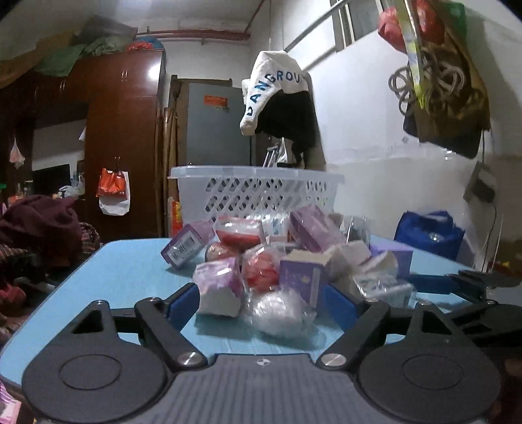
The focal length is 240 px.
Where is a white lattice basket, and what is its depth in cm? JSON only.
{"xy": [258, 192], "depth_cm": 34.7}
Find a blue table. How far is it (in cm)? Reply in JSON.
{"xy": [108, 277], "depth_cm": 25.5}
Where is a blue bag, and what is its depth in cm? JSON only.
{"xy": [431, 232], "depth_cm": 69.5}
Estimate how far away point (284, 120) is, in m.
1.338
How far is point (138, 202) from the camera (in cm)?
221.1
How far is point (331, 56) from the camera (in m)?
1.144
